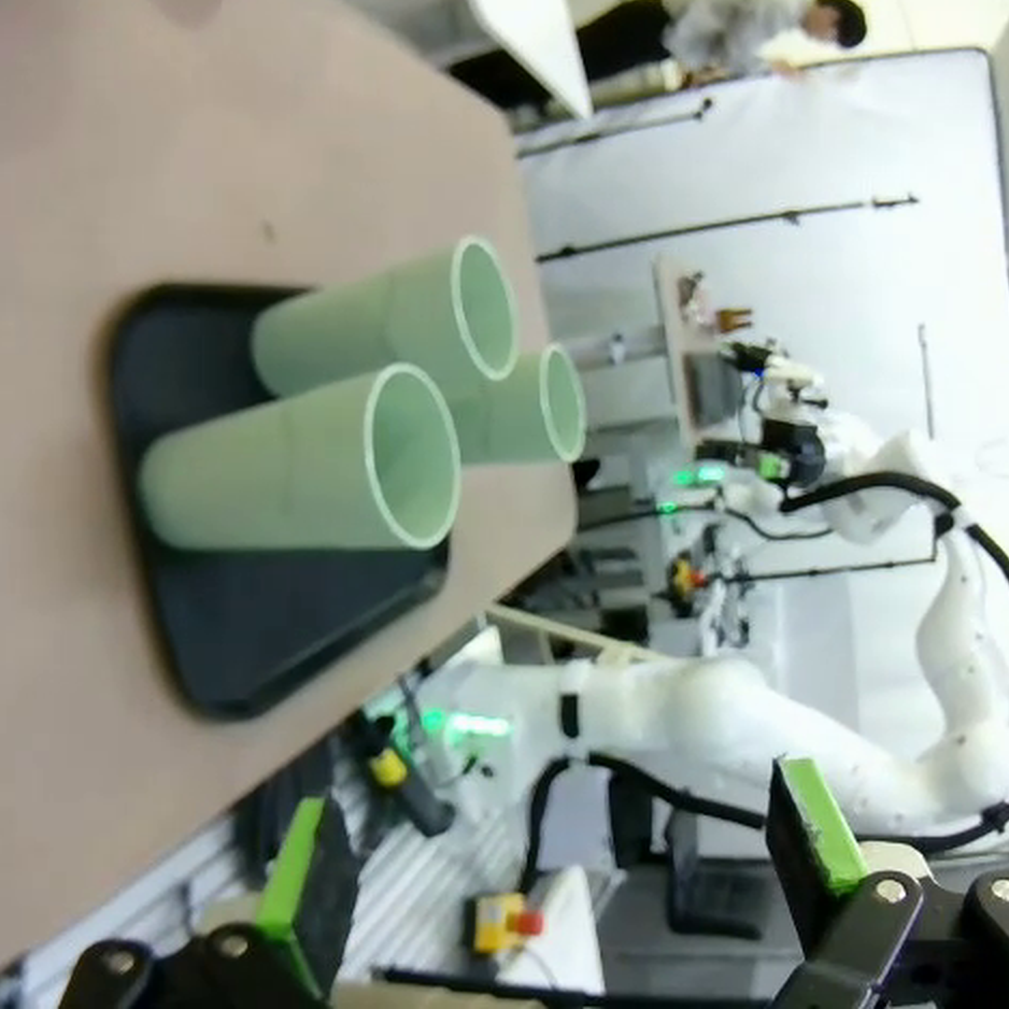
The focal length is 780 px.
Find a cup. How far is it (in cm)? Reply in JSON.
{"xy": [351, 461], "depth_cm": 33.3}
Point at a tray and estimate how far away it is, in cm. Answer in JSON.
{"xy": [261, 620], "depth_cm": 48.6}
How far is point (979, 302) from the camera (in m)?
2.387
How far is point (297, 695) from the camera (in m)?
0.509
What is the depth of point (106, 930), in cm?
46.6
